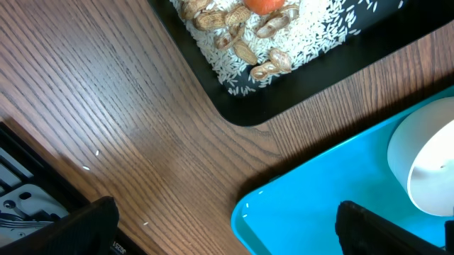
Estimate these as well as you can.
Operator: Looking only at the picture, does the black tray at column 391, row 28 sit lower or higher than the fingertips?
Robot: higher
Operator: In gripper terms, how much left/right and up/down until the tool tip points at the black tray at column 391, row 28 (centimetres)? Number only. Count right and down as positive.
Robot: [12.5, -6.4]
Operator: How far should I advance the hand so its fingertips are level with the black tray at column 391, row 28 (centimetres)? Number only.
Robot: 11.8
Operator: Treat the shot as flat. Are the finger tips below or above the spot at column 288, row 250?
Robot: above
